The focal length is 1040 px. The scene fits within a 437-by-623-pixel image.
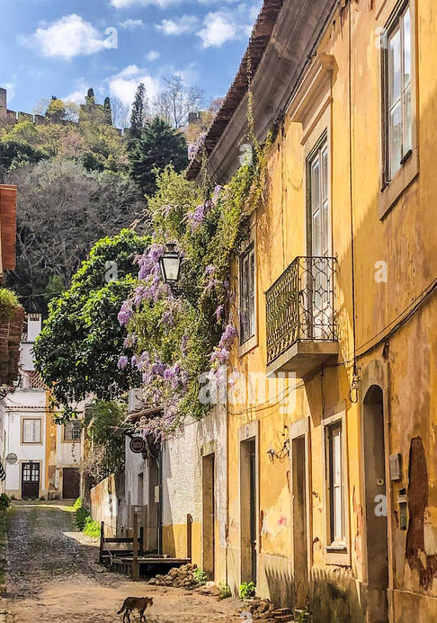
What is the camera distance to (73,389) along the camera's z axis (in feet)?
97.4

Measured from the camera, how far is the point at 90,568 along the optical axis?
2287 cm

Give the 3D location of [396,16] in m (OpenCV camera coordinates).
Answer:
(1.57, -2.56, 9.39)

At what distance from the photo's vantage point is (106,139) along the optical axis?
62915mm

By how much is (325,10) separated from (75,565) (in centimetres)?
1538

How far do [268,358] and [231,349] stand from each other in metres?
4.20

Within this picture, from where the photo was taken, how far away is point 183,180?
1914 cm

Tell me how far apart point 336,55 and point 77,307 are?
18913 mm

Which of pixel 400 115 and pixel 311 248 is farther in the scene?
pixel 311 248

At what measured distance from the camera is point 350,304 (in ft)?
35.9

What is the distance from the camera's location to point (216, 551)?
18.3 m

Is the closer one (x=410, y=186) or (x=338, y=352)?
(x=410, y=186)

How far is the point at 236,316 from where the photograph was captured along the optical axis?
16.9 meters

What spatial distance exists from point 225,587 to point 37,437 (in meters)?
42.1

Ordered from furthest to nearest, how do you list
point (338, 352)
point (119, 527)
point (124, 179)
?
point (124, 179)
point (119, 527)
point (338, 352)

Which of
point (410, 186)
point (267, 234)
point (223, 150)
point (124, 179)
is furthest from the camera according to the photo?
point (124, 179)

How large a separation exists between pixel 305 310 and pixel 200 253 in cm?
639

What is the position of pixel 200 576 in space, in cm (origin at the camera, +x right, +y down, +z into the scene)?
(-34, 484, 1855)

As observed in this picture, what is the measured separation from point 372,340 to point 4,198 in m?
9.85

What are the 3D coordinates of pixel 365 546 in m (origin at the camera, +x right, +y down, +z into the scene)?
(1.43, 2.28, 9.88)

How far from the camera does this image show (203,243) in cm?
1815

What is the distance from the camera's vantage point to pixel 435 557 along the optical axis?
7.54 meters

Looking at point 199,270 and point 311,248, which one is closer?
point 311,248
